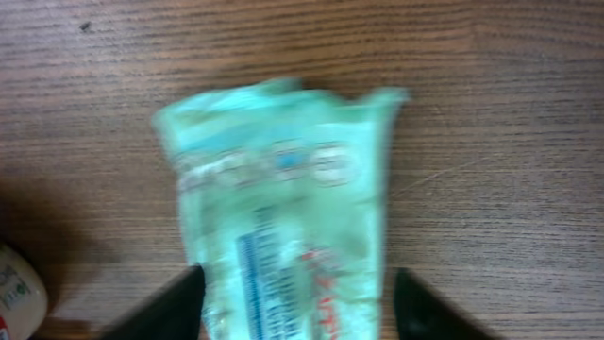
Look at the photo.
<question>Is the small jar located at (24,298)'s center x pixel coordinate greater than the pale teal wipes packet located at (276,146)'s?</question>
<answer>no</answer>
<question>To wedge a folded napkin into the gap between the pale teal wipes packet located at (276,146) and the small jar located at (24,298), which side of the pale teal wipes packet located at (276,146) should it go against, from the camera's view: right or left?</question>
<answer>left</answer>
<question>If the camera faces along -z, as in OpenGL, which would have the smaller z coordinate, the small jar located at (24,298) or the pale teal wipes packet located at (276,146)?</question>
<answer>the small jar</answer>
